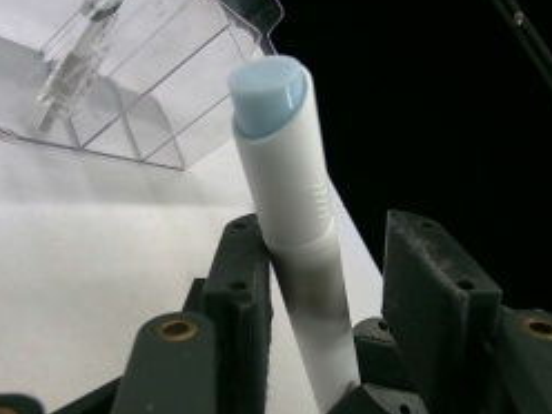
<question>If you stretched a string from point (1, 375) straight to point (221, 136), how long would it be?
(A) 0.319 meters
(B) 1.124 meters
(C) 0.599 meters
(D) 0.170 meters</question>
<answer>D</answer>
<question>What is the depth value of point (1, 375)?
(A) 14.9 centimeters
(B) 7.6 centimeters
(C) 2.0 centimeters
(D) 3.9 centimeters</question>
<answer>A</answer>
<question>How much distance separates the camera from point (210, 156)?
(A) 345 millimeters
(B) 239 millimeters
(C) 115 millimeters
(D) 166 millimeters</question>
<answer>A</answer>
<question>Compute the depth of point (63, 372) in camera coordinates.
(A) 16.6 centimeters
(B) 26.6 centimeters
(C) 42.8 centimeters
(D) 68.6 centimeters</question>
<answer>A</answer>
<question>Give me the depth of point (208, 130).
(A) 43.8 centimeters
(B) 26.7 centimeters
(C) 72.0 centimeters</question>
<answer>B</answer>
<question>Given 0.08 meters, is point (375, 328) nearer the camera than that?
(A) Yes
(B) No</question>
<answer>B</answer>
